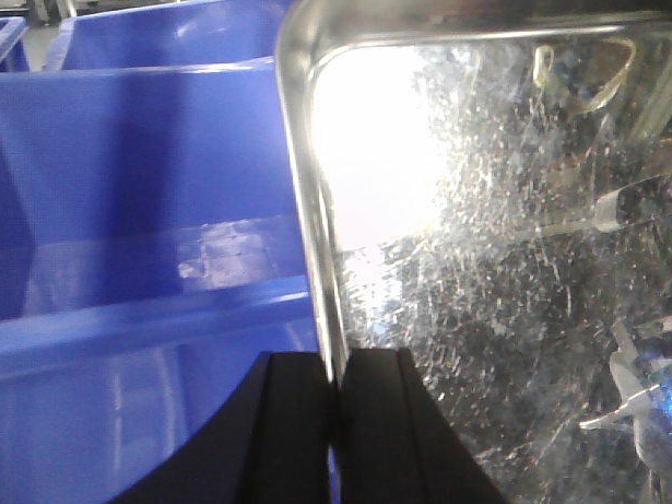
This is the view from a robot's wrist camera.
depth check: pixel x=65, y=236 beyond pixel x=343, y=119? Write 1 for yes and 0 for no.
Answer: 1
Need depth of pixel x=625, y=63 from the camera. Tell me briefly.
Answer: From where the picture was taken, pixel x=625, y=63 is about 0.198 m away.
From where this photo was taken, how far away is pixel x=298, y=24? Tell me briefly.
Answer: The depth of pixel x=298, y=24 is 0.160 m.
Tell me the distance from the viewpoint to pixel x=485, y=442. Tell me briefly.
Answer: The camera is separated from pixel x=485, y=442 by 0.177 m.
